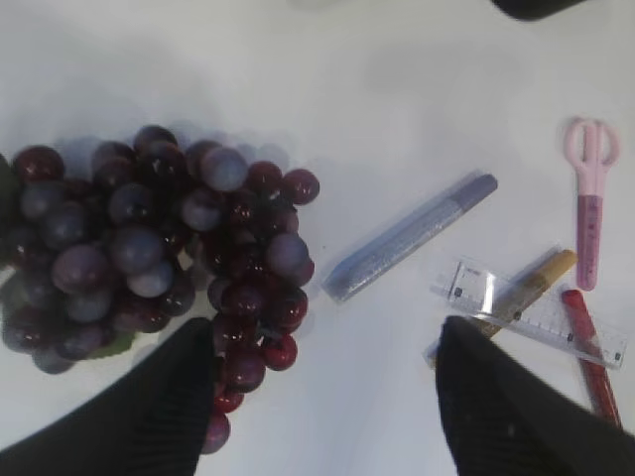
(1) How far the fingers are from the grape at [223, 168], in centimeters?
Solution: 9.4 centimeters.
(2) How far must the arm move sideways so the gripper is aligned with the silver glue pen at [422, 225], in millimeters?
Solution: 58 millimeters to the right.
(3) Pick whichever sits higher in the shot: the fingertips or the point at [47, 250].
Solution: The point at [47, 250].
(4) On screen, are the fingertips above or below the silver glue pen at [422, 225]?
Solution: Below.
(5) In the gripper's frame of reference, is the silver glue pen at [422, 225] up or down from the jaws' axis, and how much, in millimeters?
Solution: 33 millimeters down.
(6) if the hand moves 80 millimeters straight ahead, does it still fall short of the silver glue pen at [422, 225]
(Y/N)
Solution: Y.
